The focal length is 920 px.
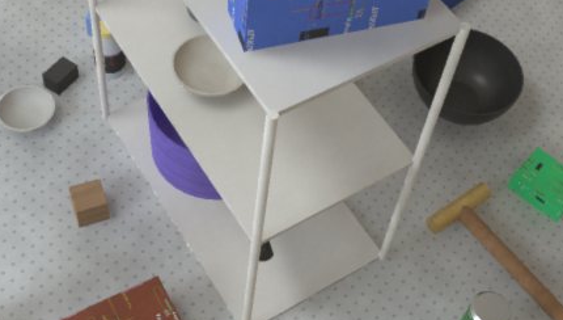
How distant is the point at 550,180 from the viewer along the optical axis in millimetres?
1379

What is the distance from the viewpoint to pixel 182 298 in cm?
125.7

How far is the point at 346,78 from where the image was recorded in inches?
33.76

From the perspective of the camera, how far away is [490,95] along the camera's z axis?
1.484m

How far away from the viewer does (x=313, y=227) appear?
1.325m

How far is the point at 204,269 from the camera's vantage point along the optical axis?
4.183 ft

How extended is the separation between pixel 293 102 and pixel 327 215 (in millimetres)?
522

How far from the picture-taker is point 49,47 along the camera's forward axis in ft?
4.847

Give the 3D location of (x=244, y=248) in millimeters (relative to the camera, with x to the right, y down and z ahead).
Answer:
(-52, 123, 1298)

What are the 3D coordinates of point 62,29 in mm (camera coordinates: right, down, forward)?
(-357, -213, 1501)

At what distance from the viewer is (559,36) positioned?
1589mm

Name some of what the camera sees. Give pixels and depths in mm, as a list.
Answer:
- block (60, 75): 1411 mm
- box (546, 184): 1374 mm
- bowl (203, 67): 1156 mm
- hammer (513, 266): 1297 mm
